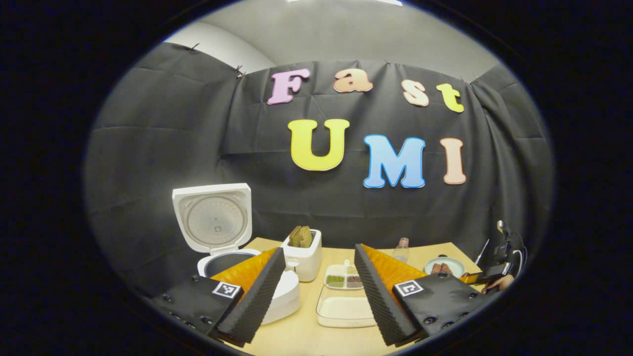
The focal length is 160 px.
Estimate depth: the spot at (327, 74).
1. 0.88 m
2. 0.50 m

1

What's the depth of the spot at (290, 109) in this frame?
1. 0.55 m
2. 2.71 m
3. 1.60 m
4. 0.94 m

4

How far into the scene is the spot at (293, 244), counting from the camera?
1. 0.61 m
2. 1.07 m

1

If you stretched a string from the spot at (327, 74) straight to the spot at (290, 109), how long would it be?
1. 1.61 m
2. 0.64 m
3. 1.02 m
4. 0.41 m

4

how far the spot at (293, 244) from the spot at (196, 227)
1. 0.39 m
2. 0.20 m

1

What's the depth to the spot at (363, 210)?
1. 1.64 m
2. 0.89 m

2

Which of the spot at (196, 227) and the spot at (321, 188) is the camera farther from?
1. the spot at (196, 227)
2. the spot at (321, 188)

2

How far from the camera would you say the spot at (266, 116) is?
1. 0.55 m
2. 0.97 m

2

